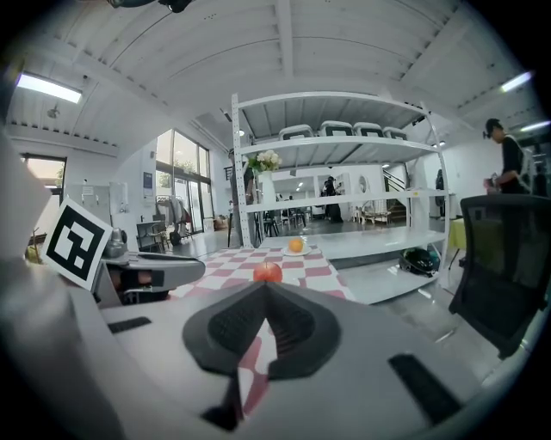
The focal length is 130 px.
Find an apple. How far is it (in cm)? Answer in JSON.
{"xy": [269, 271], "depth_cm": 31.1}
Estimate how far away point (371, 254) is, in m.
0.806
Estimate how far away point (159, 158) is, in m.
2.980
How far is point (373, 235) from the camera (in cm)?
115.5
